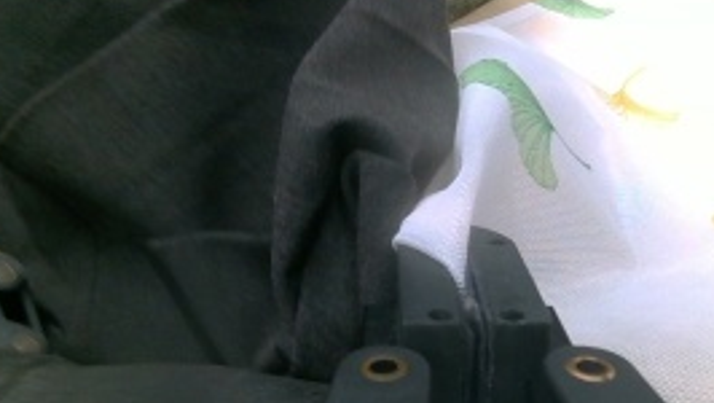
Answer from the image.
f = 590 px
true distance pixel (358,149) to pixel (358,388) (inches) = 2.4
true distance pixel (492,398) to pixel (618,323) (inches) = 4.8
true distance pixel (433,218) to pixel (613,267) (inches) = 4.7
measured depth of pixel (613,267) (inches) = 7.8
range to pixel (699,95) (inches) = 10.9
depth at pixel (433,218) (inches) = 4.3
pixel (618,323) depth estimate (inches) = 7.0
